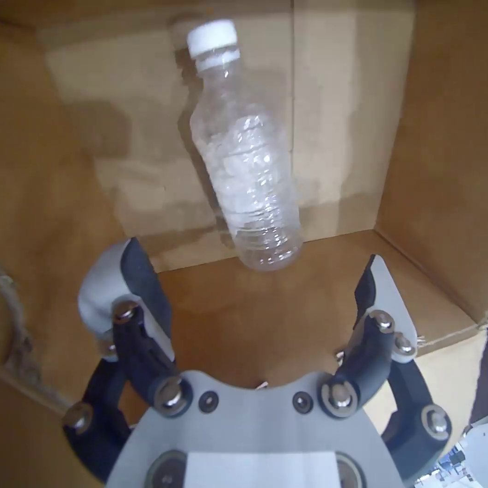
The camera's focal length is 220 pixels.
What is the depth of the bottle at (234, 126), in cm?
15.9
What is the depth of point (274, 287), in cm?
21.8
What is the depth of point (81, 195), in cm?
16.0
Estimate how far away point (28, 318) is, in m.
0.097
